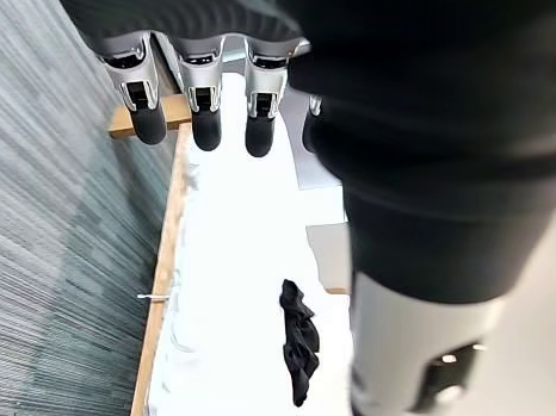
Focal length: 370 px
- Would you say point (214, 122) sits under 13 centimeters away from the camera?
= No
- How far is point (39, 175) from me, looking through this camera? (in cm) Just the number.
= 81.1
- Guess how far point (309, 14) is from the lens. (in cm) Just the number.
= 6.1
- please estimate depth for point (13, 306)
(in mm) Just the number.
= 716
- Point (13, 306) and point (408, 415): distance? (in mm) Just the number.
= 847
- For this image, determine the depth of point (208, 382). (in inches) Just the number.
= 25.7
